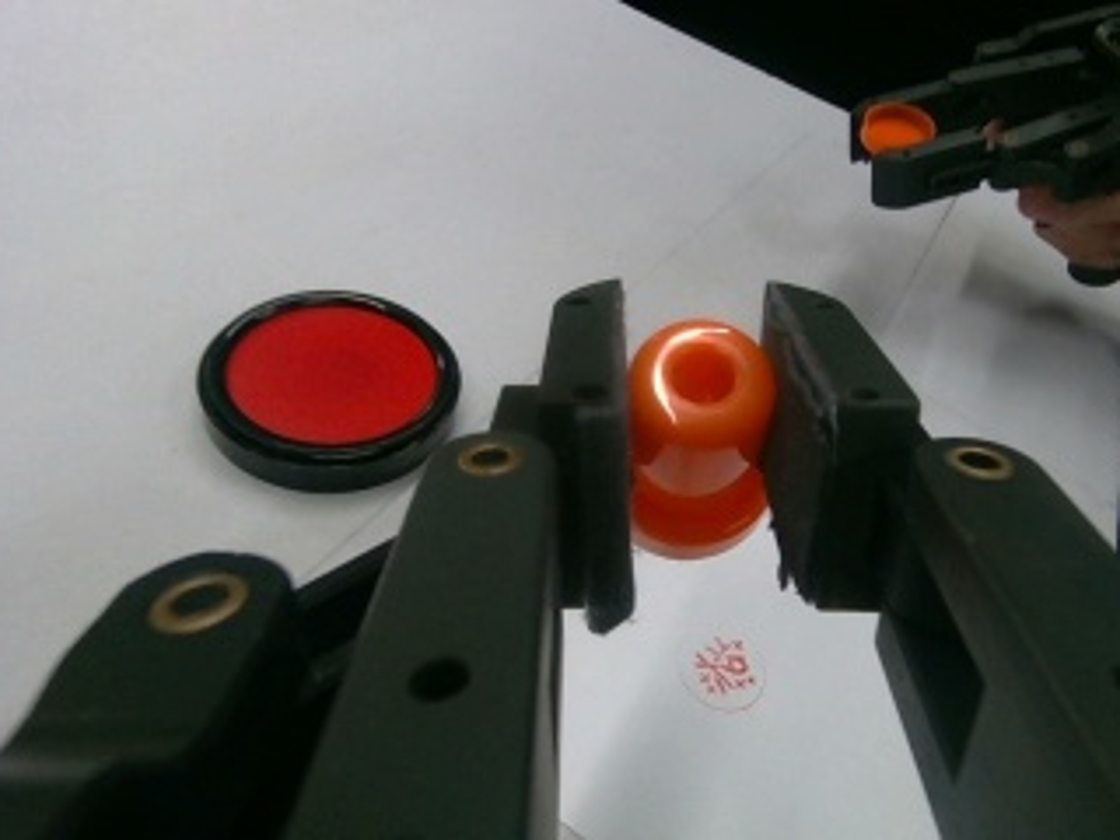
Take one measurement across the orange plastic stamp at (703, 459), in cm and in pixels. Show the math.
Real span ~ 3.2 cm
Edge pixels: (703, 320), (703, 554)
Span in pixels = 554 - 320 = 234 px
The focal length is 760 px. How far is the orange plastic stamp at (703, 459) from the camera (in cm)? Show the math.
Depth = focal length * real span / span in pixels = 760 * 3.2 / 234 = 10.4 cm
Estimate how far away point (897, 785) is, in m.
0.186
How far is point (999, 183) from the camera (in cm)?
27.7
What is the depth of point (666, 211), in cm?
34.5
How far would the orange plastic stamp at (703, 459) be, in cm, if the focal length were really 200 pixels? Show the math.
Depth = focal length * real span / span in pixels = 200 * 3.2 / 234 = 2.7 cm
